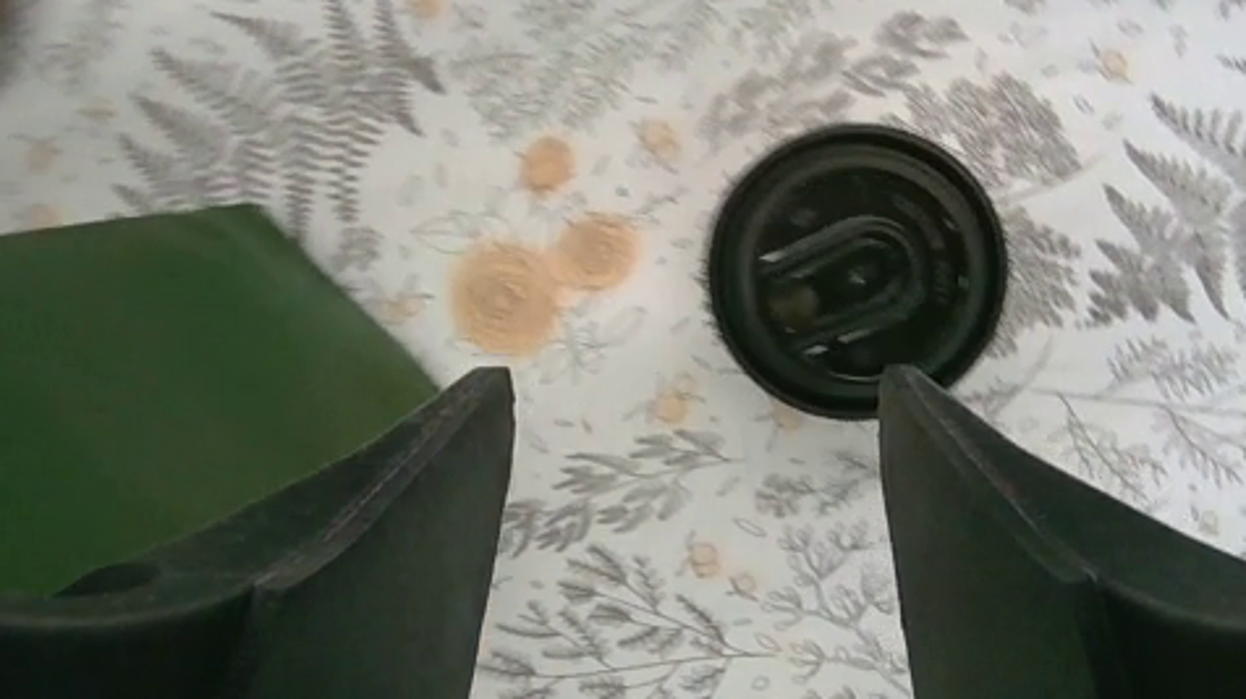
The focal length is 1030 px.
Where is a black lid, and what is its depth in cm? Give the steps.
Pixel: (854, 260)
Opposite edges: (710, 272), (1003, 272)
Apparent size = 1003 - 710 = 293 px
Actual size ≈ 8.5 cm
Depth = focal length · actual size / apparent size = 1030 · 8.5 / 293 = 29.9 cm
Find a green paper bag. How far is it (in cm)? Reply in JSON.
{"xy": [134, 328], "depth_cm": 26.1}
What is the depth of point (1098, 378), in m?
0.394
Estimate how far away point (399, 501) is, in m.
0.094
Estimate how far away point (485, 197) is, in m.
0.406
